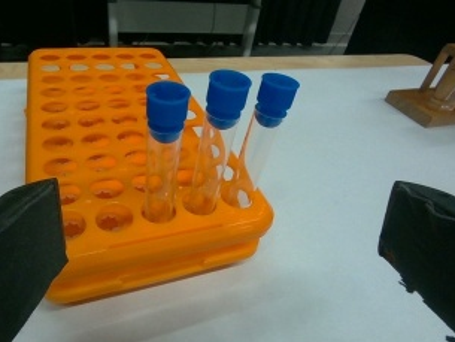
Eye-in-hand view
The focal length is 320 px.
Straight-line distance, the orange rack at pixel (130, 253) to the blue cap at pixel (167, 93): 7 cm.
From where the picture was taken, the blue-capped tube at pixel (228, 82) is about 12 cm away.
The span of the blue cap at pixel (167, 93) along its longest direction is 2 cm.
